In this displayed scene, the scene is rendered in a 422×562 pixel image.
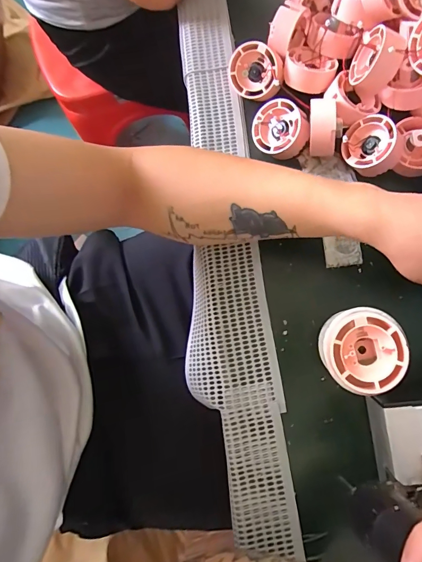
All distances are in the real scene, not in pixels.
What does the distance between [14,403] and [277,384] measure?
0.22 meters

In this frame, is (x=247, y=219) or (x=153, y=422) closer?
(x=247, y=219)

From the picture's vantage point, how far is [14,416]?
0.33 m

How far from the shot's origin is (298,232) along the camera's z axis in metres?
0.30

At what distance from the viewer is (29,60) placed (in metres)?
1.20

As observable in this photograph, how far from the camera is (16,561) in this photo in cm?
30.4

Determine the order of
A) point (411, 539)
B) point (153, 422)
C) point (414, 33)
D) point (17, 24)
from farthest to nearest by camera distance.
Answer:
point (17, 24) > point (153, 422) > point (414, 33) > point (411, 539)

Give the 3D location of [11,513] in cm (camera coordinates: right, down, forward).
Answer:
(-13.7, 16.3, 31.1)

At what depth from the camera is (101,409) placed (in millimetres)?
460

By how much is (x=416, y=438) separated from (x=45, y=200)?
32.2 cm

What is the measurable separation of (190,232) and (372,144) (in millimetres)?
197

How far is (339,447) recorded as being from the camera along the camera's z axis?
0.33 metres

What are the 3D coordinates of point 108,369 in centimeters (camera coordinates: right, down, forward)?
(-11.1, 9.7, 45.9)

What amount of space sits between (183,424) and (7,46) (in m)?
1.40

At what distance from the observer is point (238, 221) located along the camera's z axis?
12.11 inches

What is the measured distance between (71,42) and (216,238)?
51.5cm

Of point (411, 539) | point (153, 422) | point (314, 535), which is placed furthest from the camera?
point (153, 422)

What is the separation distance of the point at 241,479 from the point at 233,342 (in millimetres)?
118

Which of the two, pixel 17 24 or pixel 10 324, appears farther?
pixel 17 24

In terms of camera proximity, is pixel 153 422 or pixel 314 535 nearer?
pixel 314 535

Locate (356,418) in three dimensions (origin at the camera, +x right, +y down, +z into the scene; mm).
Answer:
(134, 121, 327)

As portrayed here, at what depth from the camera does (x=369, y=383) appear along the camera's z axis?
0.25 metres

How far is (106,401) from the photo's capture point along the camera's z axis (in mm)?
461
